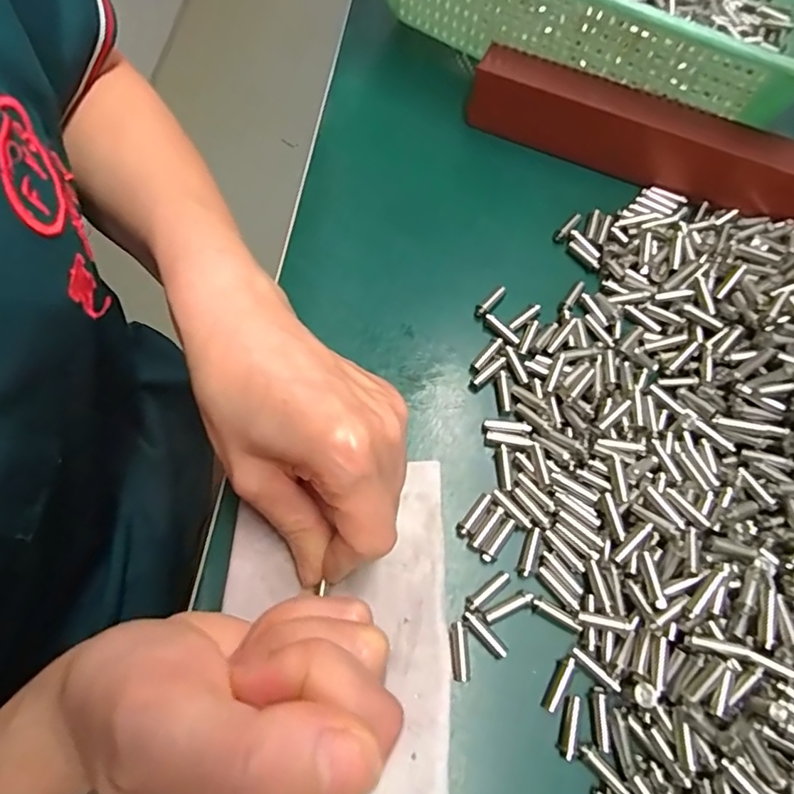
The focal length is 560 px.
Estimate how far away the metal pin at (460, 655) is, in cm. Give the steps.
Opposite edges: (457, 620), (461, 682)
True size ≈ 2.4 cm
Size in pixels = √((461 - 457)² + (682 - 620)²) = 62 px
Depth = focal length × true size / size in pixels = 560 × 2.4 / 62 = 21.7 cm
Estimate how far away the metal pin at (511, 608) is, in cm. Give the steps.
Opposite edges: (484, 619), (533, 594)
True size ≈ 2.2 cm
Size in pixels = √((533 - 484)² + (619 - 594)²) = 55 px
Depth = focal length × true size / size in pixels = 560 × 2.2 / 55 = 22.4 cm
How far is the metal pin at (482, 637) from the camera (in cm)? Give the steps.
Opposite edges: (464, 612), (505, 657)
True size ≈ 2.4 cm
Size in pixels = √((505 - 464)² + (657 - 612)²) = 61 px
Depth = focal length × true size / size in pixels = 560 × 2.4 / 61 = 22.0 cm
